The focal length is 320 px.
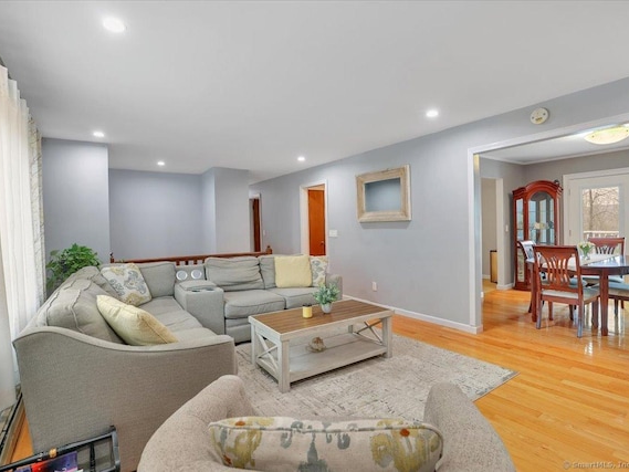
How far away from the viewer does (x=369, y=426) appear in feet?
2.30

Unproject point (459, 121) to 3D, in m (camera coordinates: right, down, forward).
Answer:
(1.62, -1.29, 3.60)

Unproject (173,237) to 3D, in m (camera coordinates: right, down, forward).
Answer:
(-2.88, 0.02, 6.42)

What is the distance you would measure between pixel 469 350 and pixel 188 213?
555cm

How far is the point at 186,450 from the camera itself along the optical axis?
658 millimetres

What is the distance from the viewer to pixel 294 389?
2.45 m

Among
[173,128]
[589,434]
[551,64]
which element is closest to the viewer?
[589,434]

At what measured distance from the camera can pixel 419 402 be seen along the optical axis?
89.1 inches

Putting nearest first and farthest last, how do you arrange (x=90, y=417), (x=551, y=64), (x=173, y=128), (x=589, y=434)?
(x=90, y=417)
(x=589, y=434)
(x=551, y=64)
(x=173, y=128)

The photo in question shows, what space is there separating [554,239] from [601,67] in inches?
168

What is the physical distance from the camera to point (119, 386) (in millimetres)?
1465

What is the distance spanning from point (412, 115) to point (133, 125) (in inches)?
119

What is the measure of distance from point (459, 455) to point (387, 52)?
2.23 m

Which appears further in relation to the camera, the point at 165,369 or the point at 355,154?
the point at 355,154

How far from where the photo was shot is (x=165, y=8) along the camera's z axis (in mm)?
1646

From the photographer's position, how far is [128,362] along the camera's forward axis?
1.48 meters

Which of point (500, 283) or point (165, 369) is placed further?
point (500, 283)

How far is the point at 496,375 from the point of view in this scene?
105 inches

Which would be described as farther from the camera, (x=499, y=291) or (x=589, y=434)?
(x=499, y=291)

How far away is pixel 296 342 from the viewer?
3259 mm

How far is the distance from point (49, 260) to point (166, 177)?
9.82ft

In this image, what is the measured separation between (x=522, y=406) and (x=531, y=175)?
550cm

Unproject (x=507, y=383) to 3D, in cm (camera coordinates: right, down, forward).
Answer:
(153, 116, 254)
